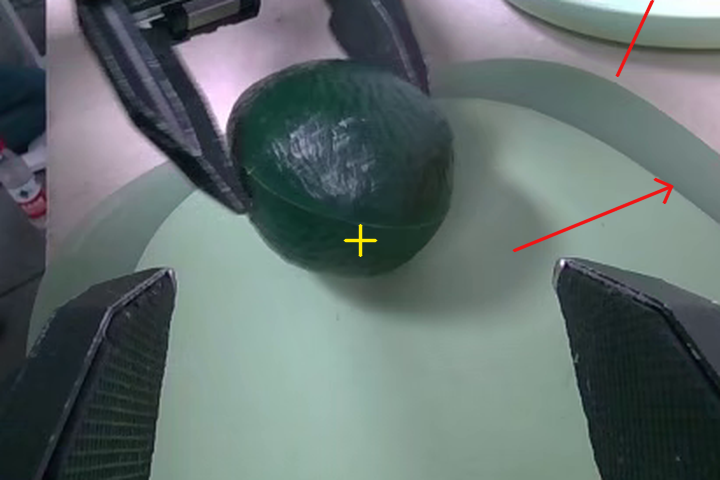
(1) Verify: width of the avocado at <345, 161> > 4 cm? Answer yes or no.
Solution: Yes
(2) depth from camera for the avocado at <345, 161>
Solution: 16.5 cm
